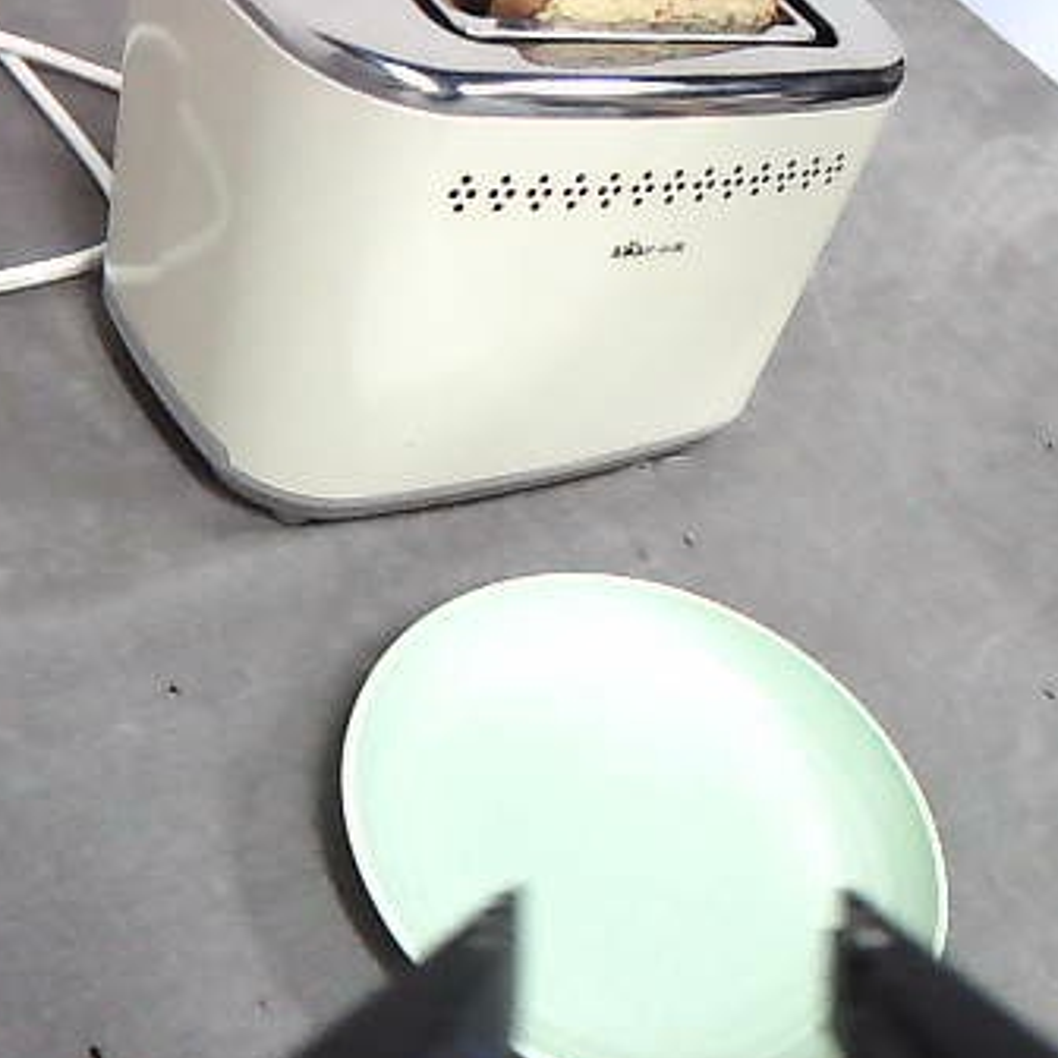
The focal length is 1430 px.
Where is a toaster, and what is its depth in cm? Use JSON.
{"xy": [442, 253], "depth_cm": 42.5}
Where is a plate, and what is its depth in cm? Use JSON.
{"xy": [602, 744], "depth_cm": 48.4}
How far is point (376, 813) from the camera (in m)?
0.43
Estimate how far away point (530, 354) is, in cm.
48.3
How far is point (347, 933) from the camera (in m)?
0.41
